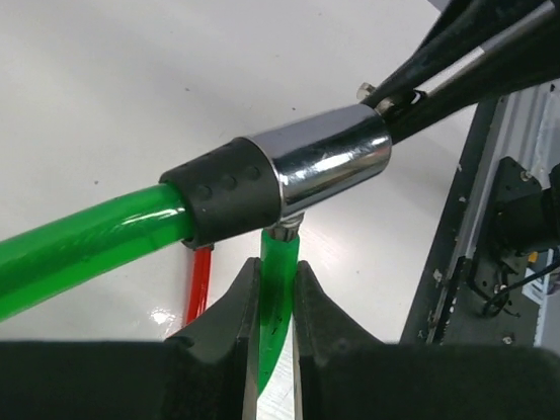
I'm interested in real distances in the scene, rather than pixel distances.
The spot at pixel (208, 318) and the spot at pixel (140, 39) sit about 33.7cm from each other.
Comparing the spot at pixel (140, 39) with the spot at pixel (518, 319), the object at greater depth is the spot at pixel (518, 319).
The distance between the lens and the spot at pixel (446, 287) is 42.5cm.
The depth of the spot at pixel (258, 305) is 10.6cm.
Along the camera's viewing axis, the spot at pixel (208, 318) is 8.9cm out.
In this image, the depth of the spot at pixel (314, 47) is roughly 43.7cm.
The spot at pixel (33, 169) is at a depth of 28.9cm.
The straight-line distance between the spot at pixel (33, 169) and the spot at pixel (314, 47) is 30.4cm.
